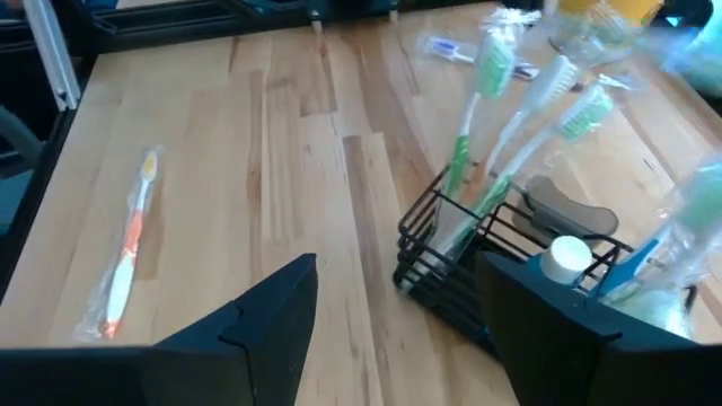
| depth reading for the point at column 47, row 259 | 33.2 centimeters. |
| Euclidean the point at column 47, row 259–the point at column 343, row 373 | 29.4 centimeters. |
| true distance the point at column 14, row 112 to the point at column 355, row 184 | 103.4 centimeters. |
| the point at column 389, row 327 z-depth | 28.7 centimeters. |
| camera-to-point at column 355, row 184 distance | 36.1 centimeters. |
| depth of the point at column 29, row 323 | 30.1 centimeters. |
